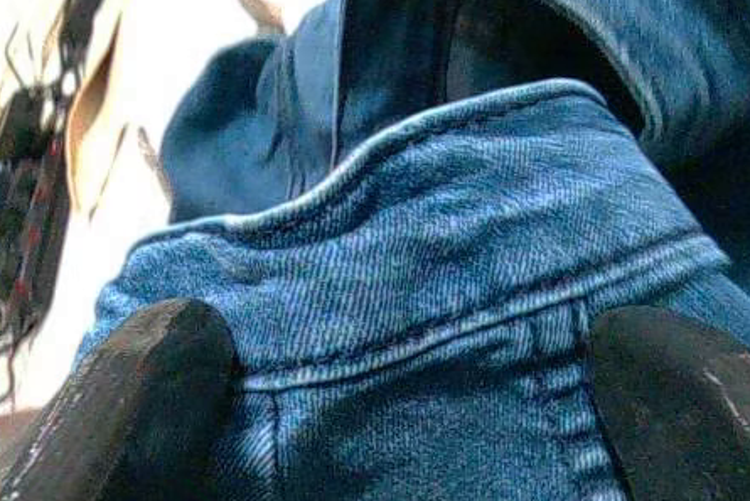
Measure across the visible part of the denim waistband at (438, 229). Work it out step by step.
Actual span ≈ 9.8 cm
Edges: (99, 320), (656, 171)
Span in pixels = sqrt((656 - 99)^2 + (320 - 171)^2) = 577 px
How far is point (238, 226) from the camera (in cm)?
11.4
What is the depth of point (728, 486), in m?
0.067
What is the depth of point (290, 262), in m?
0.109
